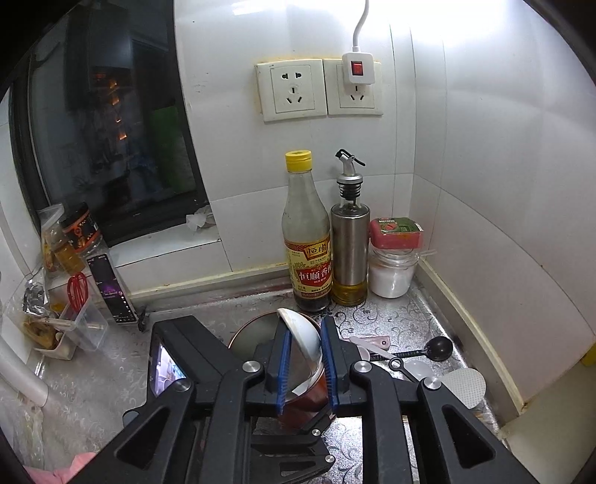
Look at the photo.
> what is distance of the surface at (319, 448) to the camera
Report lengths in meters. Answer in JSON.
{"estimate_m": 0.133}
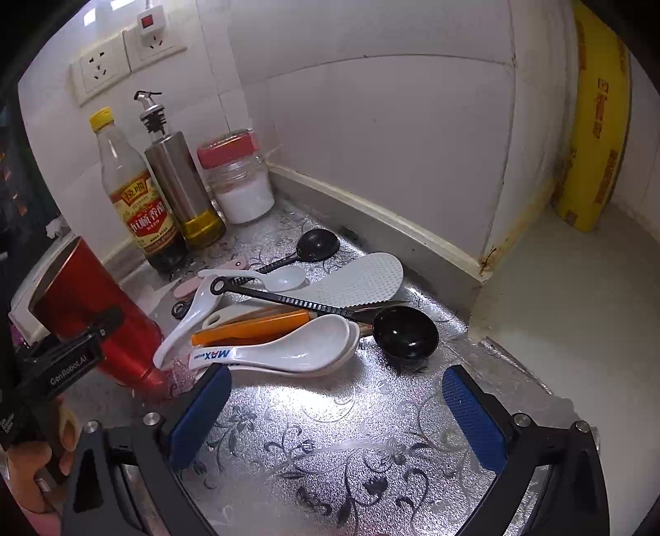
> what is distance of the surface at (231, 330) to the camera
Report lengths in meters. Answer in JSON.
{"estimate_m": 0.196}
